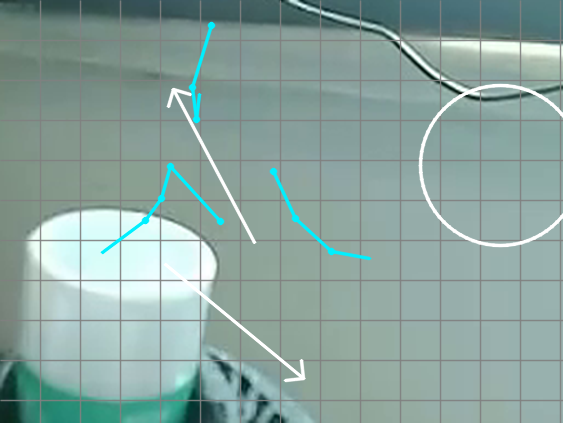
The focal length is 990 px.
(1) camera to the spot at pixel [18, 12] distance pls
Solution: Roughly 61.6 cm
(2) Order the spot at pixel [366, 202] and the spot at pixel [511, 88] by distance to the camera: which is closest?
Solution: The spot at pixel [511, 88]
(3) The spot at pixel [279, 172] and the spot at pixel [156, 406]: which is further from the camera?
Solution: The spot at pixel [279, 172]
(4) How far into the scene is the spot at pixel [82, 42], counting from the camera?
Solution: Roughly 58.1 cm
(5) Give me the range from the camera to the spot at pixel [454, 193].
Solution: Roughly 47.9 cm
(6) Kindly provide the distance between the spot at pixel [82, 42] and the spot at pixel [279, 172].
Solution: Roughly 14.8 cm
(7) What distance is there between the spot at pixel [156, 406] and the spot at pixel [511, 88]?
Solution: Roughly 32.4 cm
